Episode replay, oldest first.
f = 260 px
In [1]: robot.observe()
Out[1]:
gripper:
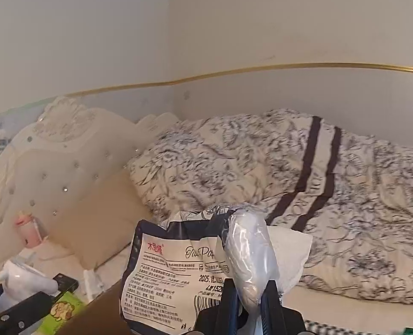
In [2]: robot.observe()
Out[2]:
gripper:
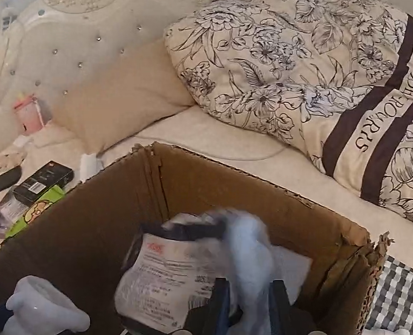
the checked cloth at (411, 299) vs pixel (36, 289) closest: Pixel (36, 289).
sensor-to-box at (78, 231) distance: 20.9 cm.
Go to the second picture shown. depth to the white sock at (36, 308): 10.1 cm.
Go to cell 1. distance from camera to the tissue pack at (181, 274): 14.7 cm.
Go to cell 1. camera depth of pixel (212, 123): 104.3 cm.
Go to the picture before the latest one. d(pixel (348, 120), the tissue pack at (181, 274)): 120.9 cm.
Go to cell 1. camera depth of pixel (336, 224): 63.5 cm.
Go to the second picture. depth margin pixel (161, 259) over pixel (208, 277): 2.5 cm.
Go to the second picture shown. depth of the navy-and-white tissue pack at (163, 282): 15.6 cm.
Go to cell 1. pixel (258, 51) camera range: 133.3 cm.
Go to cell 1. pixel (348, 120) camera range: 110.3 cm.
